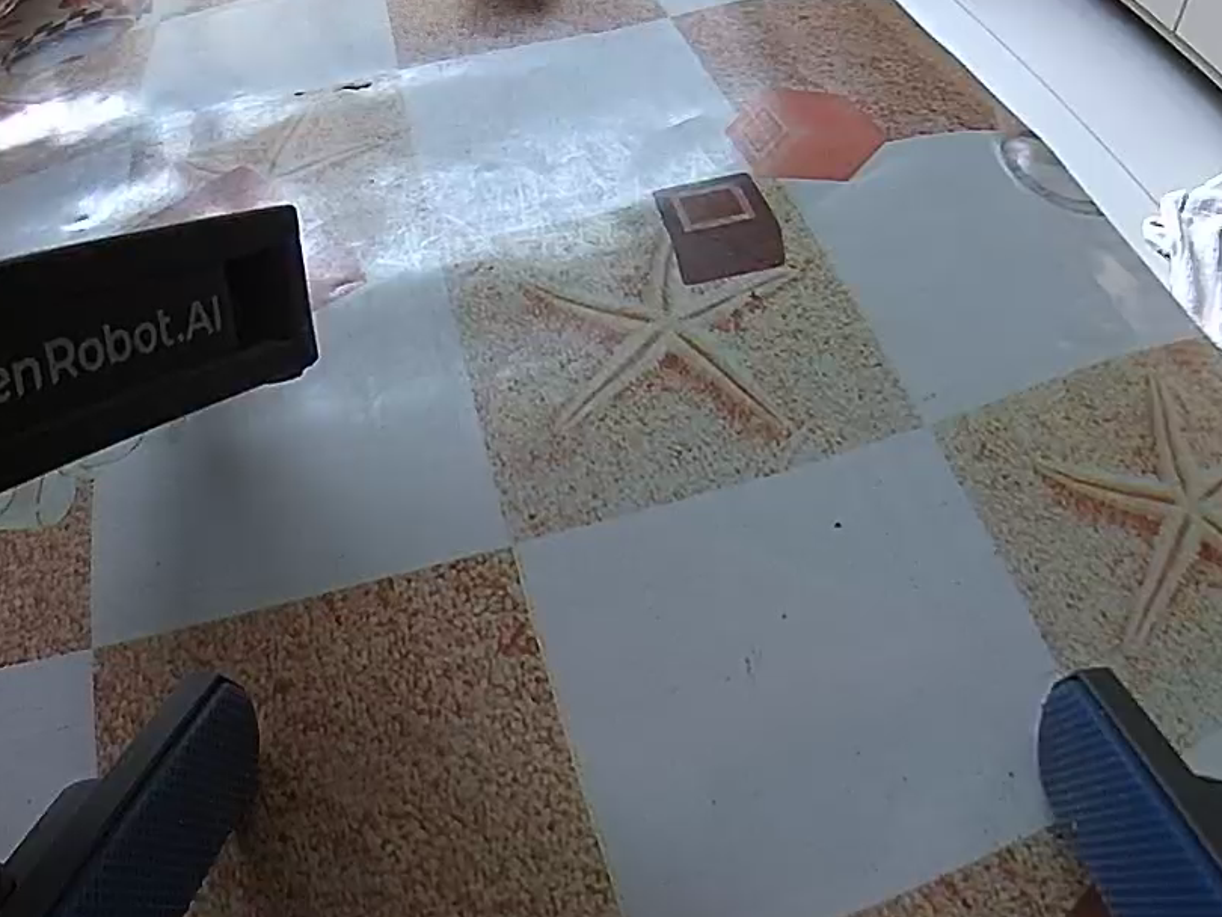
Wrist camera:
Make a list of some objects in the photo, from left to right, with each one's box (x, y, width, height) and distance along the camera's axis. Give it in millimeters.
1. brown square box: [450, 187, 466, 351]; 146 mm
2. brown square box: [653, 172, 133, 115]; 166 mm

